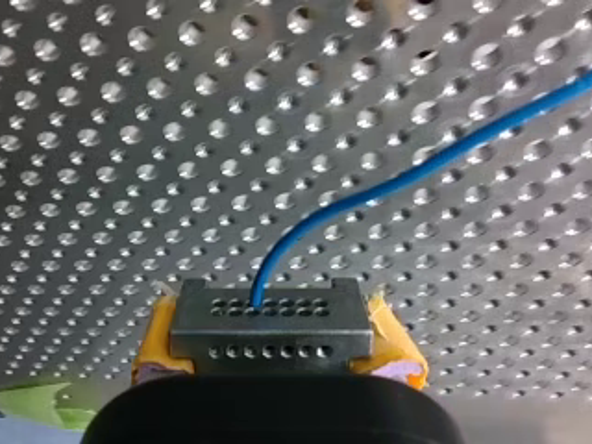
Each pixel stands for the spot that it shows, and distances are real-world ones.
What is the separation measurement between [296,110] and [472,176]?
75 mm

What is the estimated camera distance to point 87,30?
0.204m

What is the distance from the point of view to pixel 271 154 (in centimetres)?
23.2

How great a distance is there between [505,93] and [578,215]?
6.7 cm

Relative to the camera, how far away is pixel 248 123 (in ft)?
0.733

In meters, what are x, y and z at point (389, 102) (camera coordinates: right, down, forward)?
(0.034, -0.044, 0.210)

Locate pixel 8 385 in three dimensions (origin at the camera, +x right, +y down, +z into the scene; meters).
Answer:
(-0.216, 0.123, 0.405)

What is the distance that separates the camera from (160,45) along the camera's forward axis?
20.5cm

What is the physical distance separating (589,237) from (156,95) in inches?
7.40

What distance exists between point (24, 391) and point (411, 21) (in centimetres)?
37.2

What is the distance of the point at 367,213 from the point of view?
0.248m

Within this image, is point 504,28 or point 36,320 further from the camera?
point 36,320

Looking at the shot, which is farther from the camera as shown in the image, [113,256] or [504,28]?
[113,256]

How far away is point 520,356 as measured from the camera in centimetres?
30.1

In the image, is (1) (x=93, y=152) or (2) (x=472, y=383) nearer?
(1) (x=93, y=152)

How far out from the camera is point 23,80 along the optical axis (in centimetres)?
22.2

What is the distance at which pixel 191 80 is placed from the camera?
21.4cm
